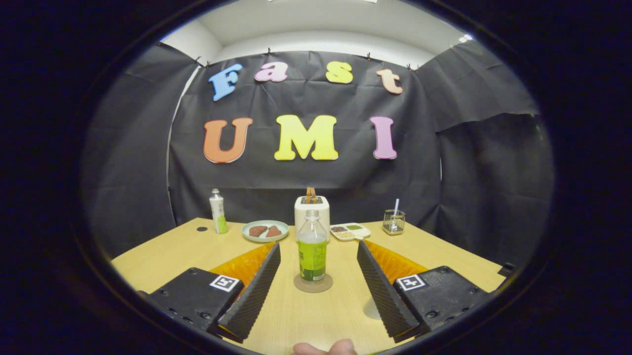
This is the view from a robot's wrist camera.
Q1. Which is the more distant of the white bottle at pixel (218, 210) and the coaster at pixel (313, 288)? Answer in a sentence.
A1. The white bottle is more distant.

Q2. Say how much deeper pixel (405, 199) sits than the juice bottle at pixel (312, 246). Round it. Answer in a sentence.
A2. I'd say 58 cm.

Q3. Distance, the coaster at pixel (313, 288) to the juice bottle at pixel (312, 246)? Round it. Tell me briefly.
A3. About 13 cm.

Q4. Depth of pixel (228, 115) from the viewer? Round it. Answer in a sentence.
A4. The camera is 73 cm from pixel (228, 115).

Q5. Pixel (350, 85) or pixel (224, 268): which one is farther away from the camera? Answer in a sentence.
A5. Pixel (350, 85) is further away.

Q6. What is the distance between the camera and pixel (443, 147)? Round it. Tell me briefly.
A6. Maybe 81 cm.

